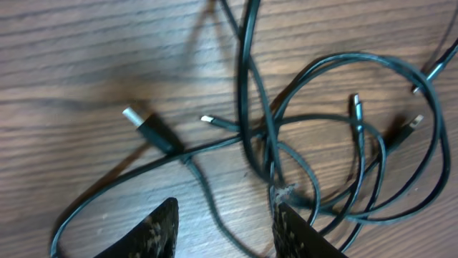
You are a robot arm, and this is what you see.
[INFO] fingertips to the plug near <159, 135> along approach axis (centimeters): 6
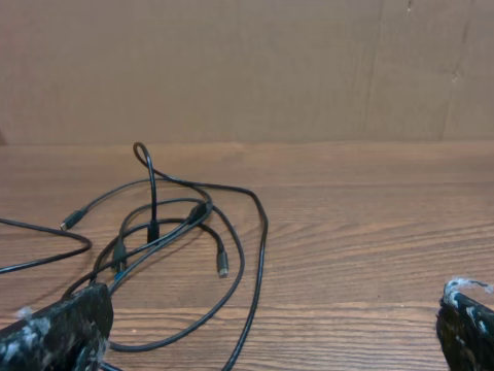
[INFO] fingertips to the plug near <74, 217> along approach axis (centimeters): 28
